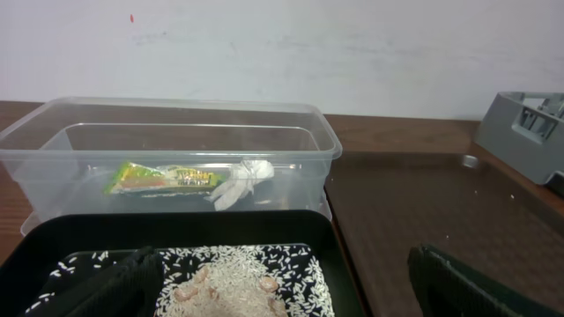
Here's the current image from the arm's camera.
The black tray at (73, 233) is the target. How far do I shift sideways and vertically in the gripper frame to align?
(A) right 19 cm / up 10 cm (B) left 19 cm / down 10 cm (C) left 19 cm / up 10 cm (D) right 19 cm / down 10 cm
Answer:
(B)
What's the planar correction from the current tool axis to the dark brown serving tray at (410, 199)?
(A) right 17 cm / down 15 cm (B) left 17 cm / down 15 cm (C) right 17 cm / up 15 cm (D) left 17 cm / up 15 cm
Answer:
(A)
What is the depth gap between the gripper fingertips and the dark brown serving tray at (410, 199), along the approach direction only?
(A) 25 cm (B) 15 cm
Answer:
(A)
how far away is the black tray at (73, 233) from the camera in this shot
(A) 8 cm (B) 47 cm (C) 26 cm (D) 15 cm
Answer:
(C)
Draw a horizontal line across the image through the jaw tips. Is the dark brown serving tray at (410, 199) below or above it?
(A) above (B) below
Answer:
(A)
